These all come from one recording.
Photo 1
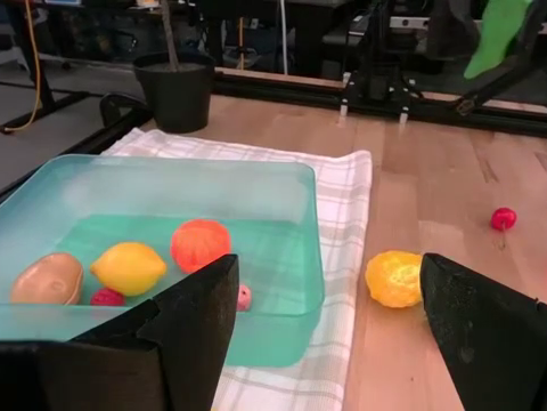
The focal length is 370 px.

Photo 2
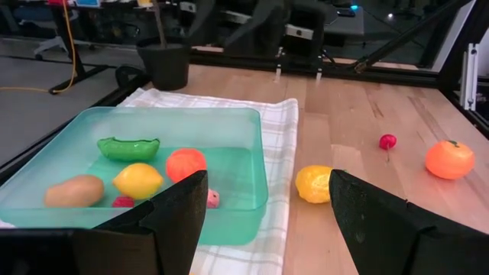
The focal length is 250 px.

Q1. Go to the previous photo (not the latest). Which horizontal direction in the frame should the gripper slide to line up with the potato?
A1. left

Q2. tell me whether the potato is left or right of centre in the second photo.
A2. left

